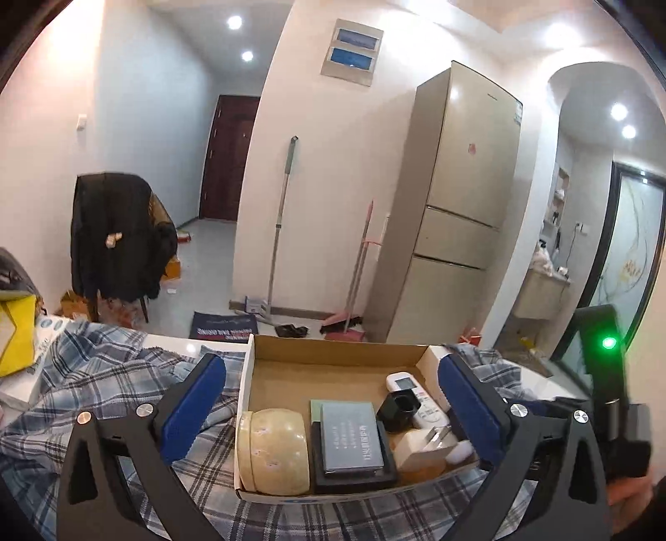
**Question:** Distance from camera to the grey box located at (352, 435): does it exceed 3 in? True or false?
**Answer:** true

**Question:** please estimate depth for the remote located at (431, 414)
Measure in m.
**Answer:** Close to 0.25 m.

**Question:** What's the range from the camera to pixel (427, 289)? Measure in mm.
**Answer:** Its depth is about 1305 mm.

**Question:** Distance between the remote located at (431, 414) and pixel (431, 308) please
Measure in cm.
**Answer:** Straight line: 119 cm.

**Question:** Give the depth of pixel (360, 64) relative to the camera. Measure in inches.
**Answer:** Looks like 47 in.

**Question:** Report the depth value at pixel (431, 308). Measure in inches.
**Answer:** About 53 in.

